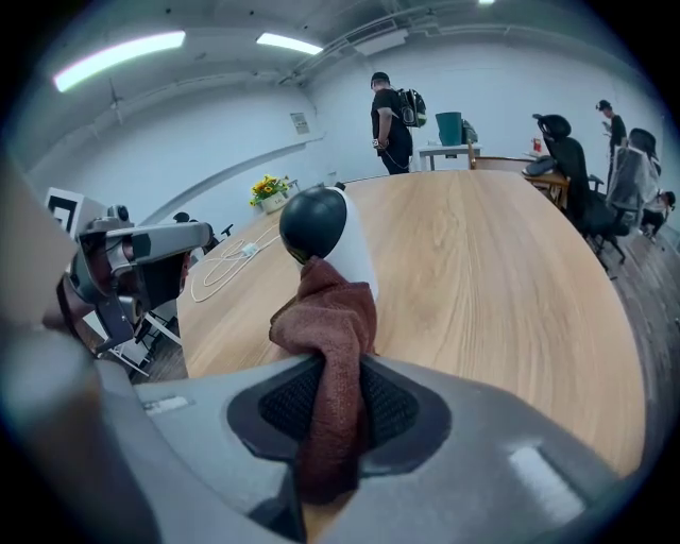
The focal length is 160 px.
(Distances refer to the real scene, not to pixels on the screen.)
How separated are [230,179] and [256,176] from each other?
501 mm

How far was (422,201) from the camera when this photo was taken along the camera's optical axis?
29.9 centimetres

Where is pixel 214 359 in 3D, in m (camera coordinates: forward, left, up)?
(0.161, 0.165, -0.112)

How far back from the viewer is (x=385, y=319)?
0.455 ft

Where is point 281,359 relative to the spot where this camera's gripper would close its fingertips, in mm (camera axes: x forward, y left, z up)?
(33, 52, -31)

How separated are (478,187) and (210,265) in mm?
834

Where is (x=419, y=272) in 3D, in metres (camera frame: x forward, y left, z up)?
(0.165, -0.084, 0.001)

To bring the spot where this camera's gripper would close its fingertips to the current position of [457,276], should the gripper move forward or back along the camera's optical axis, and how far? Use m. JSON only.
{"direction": "forward", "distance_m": 0.036}

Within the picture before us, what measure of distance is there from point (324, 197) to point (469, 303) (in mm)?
148

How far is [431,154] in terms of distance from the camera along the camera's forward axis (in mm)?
1119

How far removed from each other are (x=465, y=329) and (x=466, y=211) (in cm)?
22.0

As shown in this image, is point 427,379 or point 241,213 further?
point 241,213

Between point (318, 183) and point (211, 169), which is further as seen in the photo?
point (318, 183)

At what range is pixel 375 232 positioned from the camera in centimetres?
25.8

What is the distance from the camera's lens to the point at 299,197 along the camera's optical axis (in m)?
0.106

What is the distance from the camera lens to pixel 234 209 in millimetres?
2340

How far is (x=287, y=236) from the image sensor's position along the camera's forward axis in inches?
4.29

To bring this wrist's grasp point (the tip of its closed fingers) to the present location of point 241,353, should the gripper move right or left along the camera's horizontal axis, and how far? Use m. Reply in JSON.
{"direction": "left", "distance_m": 0.110}

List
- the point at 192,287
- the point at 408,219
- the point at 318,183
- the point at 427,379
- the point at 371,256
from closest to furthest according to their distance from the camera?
the point at 427,379
the point at 371,256
the point at 408,219
the point at 192,287
the point at 318,183

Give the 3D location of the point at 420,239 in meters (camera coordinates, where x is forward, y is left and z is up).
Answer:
(0.206, -0.108, 0.046)

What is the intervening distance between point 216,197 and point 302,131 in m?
2.454

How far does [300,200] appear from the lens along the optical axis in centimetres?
10.4

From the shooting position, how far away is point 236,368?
0.144 metres

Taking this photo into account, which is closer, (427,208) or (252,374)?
(252,374)

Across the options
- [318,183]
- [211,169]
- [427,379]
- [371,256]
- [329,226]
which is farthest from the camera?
[318,183]

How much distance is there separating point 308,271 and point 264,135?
3732mm

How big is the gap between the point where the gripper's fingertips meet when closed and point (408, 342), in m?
0.060
